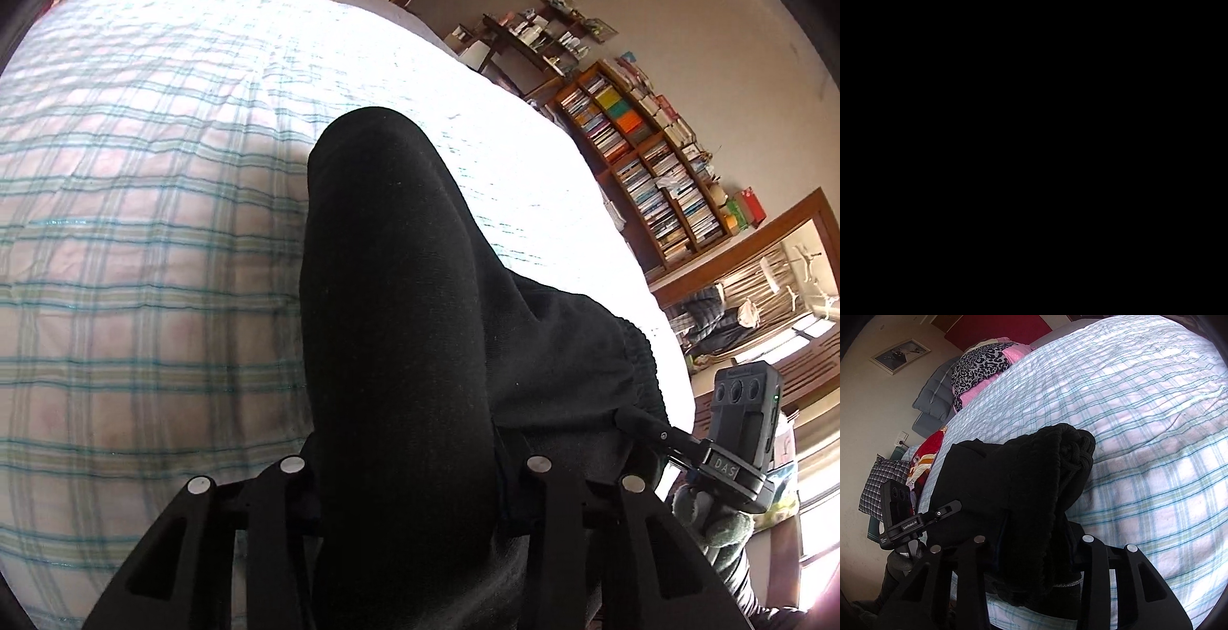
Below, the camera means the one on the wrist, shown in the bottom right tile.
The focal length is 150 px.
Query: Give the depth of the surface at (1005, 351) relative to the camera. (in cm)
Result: approx. 74.5cm
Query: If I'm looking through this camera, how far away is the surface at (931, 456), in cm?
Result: approx. 65.4cm
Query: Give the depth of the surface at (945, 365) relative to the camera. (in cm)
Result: approx. 142.5cm
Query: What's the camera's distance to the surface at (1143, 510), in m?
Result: approx. 0.092m
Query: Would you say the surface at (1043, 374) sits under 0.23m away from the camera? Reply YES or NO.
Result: NO
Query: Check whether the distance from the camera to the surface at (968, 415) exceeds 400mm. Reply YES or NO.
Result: YES
